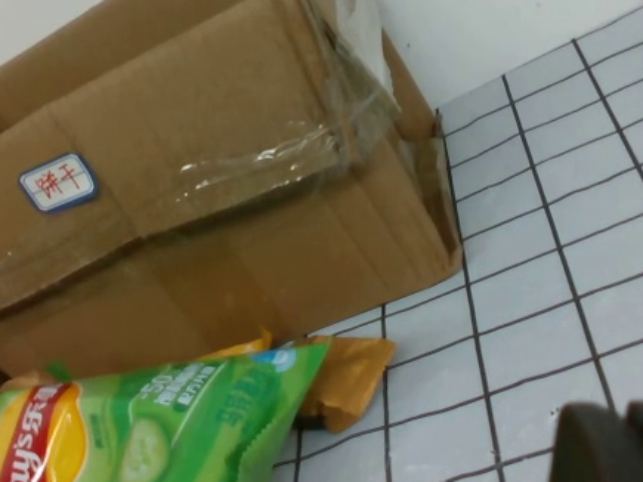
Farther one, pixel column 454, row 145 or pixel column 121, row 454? pixel column 454, row 145
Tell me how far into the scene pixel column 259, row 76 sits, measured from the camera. about 0.392 meters
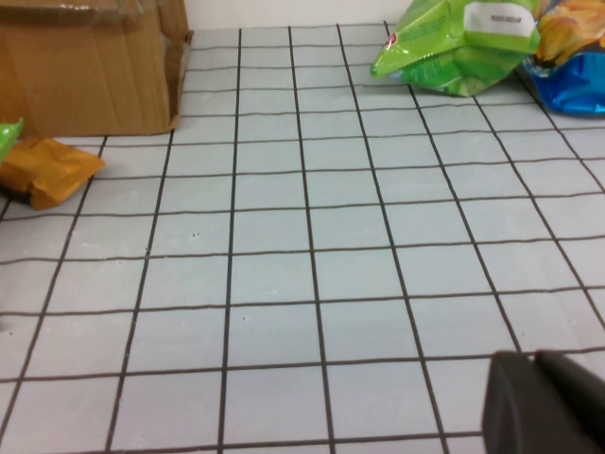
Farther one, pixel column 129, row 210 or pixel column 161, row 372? pixel column 129, row 210
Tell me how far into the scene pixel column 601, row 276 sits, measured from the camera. about 0.343 meters
